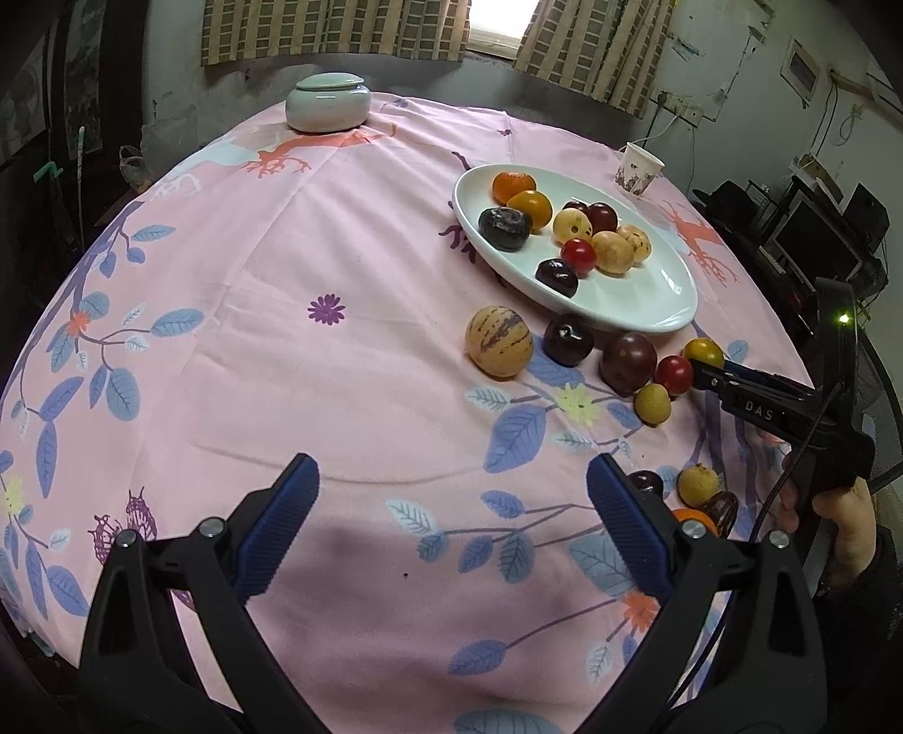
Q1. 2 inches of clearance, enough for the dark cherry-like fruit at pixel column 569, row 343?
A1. Yes.

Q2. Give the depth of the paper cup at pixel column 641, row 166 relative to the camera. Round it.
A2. About 0.43 meters from the camera.

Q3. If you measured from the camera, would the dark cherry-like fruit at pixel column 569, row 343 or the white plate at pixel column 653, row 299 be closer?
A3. The dark cherry-like fruit is closer.

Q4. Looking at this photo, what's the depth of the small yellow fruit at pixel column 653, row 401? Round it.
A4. About 0.20 meters from the camera.

